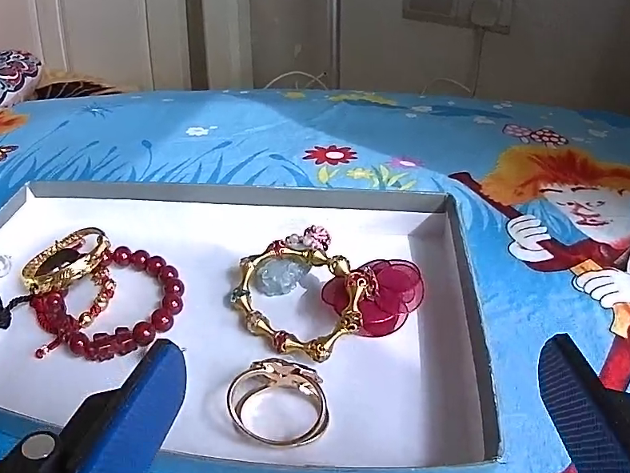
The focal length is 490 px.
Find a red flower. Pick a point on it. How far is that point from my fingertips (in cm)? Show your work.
Where the fingertips would meet: at (368, 351), depth ≈ 12.9 cm
Red flower: at (327, 154), depth ≈ 39.4 cm
Ahead = object depth − fingertip depth = 39.4 − 12.9 = 26.5 cm
Right of the fingertips ≈ -3.1 cm
Down from the fingertips ≈ -8.6 cm
Total distance = √(ahead² + right² + down²) = √(26.5² + (-3.1)² + (-8.6)²) = 28.0 cm
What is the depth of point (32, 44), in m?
0.88
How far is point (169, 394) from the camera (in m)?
0.10
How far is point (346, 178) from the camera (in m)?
0.36
